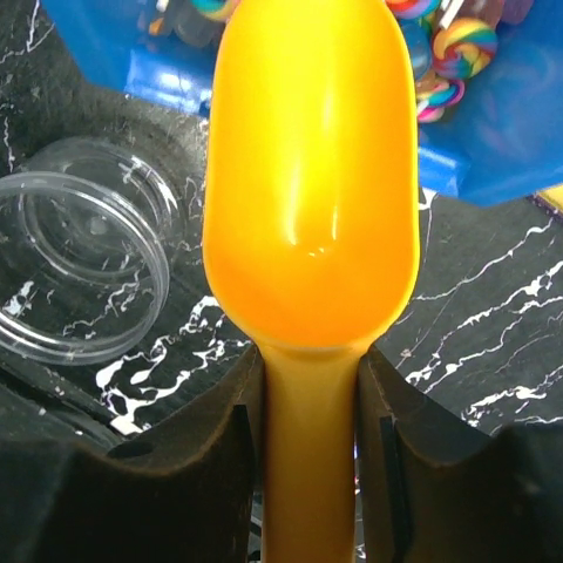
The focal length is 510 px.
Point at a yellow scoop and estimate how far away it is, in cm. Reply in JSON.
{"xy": [310, 249], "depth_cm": 15.3}
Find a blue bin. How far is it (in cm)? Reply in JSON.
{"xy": [541, 126], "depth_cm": 15.0}
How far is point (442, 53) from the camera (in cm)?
18.6
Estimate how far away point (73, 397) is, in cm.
31.5
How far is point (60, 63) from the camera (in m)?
0.22
